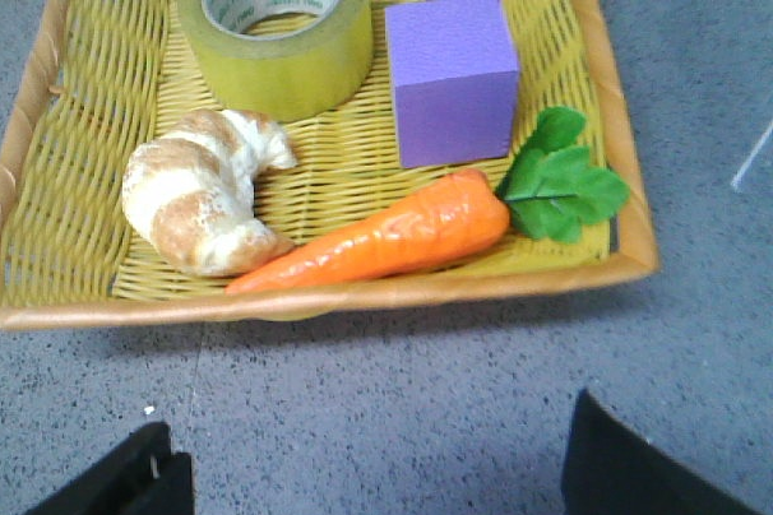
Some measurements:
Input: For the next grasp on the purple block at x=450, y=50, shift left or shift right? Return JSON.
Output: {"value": "right"}
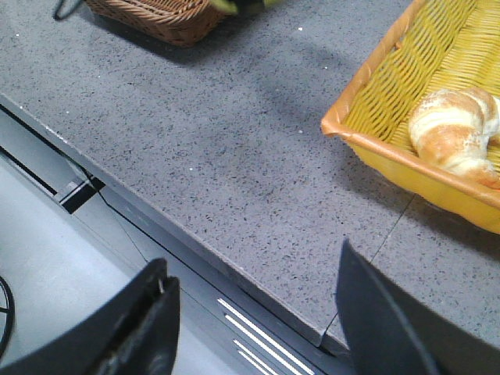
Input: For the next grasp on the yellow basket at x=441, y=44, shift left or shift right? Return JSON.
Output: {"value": "right"}
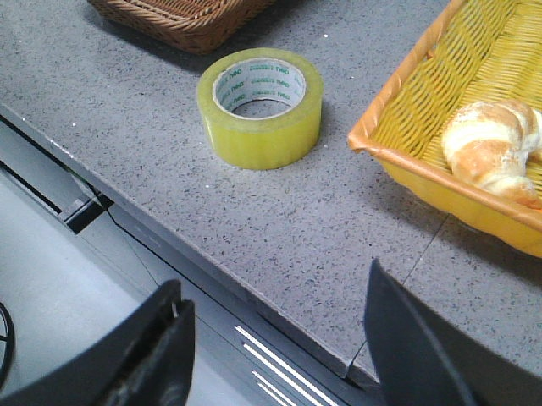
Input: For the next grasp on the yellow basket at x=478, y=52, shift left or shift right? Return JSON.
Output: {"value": "right"}
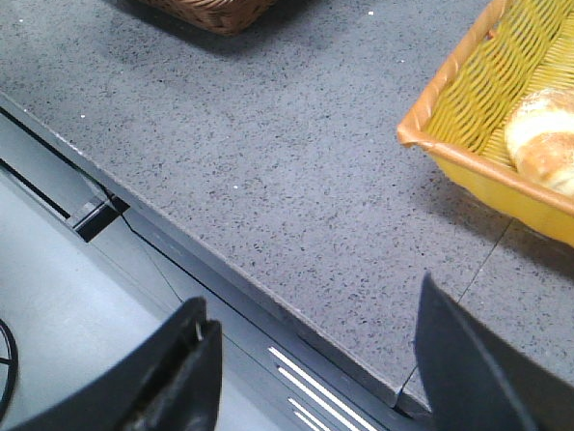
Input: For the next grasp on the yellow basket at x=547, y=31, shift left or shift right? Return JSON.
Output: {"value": "right"}
